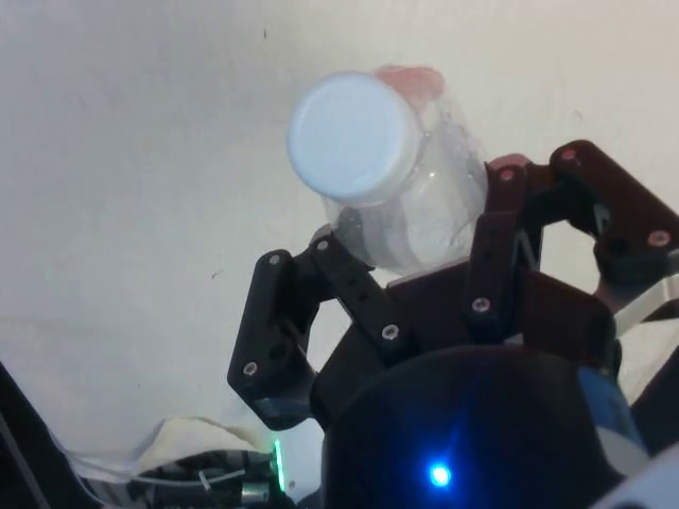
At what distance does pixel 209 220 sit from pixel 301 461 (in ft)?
1.145

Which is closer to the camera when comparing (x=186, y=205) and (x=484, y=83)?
(x=484, y=83)

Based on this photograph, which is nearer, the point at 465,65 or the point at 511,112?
the point at 465,65

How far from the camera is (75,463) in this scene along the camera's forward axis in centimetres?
85.0

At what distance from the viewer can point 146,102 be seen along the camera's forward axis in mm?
450

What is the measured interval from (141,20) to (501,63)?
247 mm

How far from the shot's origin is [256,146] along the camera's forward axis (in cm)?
49.2

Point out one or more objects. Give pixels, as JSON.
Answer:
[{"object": "white cap", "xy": [354, 136]}]

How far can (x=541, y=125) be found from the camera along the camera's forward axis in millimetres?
519

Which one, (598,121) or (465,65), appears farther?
(598,121)

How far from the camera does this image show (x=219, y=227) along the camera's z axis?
0.554 m

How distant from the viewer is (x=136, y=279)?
0.591 m

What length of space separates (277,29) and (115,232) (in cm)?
22.9

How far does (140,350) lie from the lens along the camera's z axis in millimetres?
680

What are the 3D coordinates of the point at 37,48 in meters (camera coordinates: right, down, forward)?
(-0.191, -0.137, 0.409)

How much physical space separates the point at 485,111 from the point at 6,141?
0.350m

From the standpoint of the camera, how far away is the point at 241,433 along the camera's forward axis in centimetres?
81.2

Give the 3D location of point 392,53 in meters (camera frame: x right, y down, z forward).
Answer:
(0.035, -0.147, 0.448)
